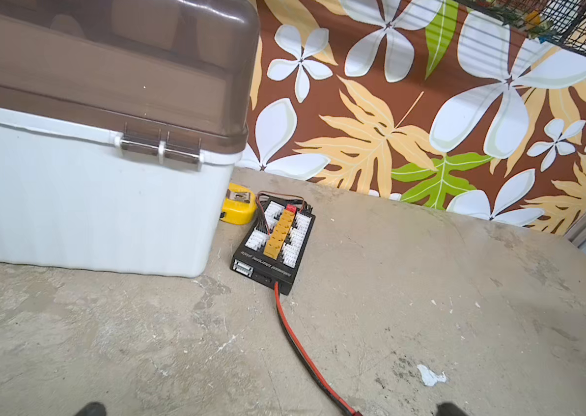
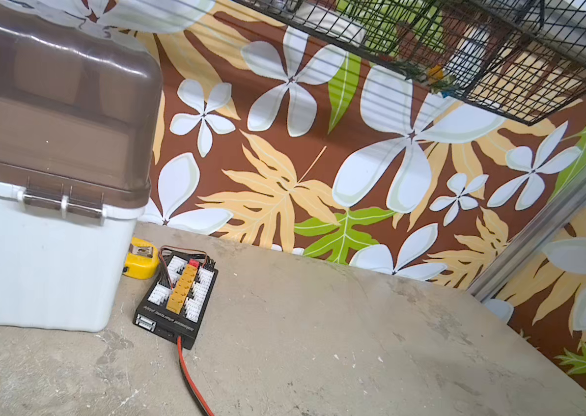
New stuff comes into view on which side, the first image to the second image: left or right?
right

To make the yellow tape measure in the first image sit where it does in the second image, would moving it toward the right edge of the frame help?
no

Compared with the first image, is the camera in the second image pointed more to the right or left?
right

